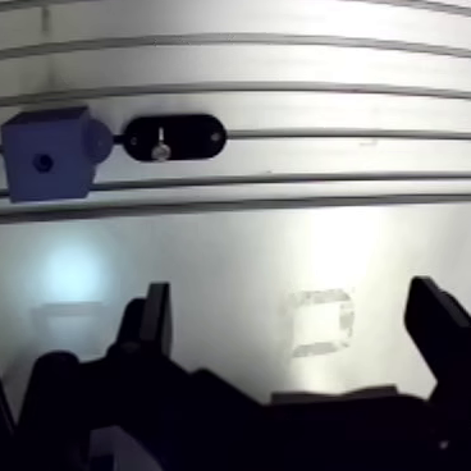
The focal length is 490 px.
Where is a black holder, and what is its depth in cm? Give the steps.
Position in the image: (188, 136)
Edges: (117, 140), (227, 135)
Size in the image = √((227 - 117)² + (140 - 135)²) = 110 px
Real size ≈ 11.1 cm
Distance from the camera = focal length × real size / size in the image = 490 × 11.1 / 110 = 49.4 cm
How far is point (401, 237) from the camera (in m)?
0.554
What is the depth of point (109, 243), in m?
0.530
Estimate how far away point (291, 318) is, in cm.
58.6
